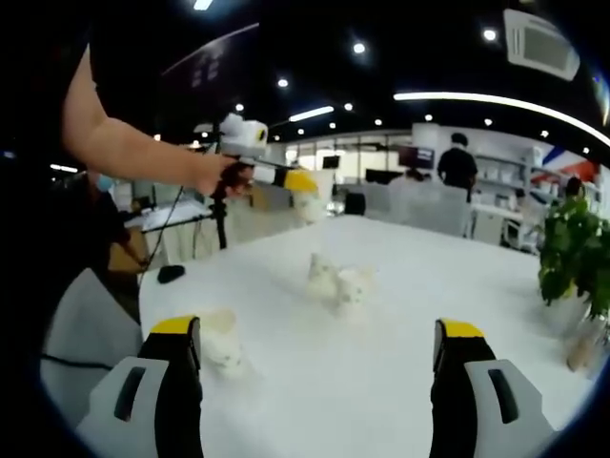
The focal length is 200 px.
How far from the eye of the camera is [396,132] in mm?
4831

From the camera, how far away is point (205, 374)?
0.215m

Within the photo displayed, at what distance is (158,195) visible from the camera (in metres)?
4.785

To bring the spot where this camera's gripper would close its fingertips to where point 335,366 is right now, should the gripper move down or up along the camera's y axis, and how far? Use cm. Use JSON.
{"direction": "down", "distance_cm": 14.9}

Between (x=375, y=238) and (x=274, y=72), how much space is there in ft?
10.623

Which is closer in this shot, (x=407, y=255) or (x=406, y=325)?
(x=406, y=325)

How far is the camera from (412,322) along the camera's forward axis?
33.7cm

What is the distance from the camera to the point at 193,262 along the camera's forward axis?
591 mm

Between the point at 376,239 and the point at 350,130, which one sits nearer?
the point at 376,239

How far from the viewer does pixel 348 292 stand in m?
0.361

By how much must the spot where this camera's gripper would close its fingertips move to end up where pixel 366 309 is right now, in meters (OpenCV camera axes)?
(0.097, 0.108, 0.266)

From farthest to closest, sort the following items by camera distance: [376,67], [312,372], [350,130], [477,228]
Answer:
[350,130] → [376,67] → [477,228] → [312,372]

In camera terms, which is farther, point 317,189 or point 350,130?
point 350,130

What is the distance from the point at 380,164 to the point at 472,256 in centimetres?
528.3

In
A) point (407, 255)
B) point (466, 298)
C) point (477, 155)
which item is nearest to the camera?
point (466, 298)

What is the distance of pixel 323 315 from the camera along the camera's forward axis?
382 mm

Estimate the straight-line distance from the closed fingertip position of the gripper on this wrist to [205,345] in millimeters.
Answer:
183

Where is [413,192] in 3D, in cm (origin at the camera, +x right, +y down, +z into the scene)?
(56.8, -23.0, 105.7)

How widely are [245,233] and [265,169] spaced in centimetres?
360.0

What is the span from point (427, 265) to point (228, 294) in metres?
0.592

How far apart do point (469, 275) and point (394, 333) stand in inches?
15.09

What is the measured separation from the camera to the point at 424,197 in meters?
1.013

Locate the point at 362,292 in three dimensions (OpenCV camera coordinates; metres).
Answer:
(0.091, 0.115, 0.367)

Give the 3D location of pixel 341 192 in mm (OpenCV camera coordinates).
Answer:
(772, -1149, 5732)

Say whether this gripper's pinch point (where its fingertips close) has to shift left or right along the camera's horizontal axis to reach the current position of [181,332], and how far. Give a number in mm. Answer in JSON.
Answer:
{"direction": "left", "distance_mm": 80}

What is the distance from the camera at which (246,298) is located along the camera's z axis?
43.0cm

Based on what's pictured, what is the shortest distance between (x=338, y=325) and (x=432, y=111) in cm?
534.3
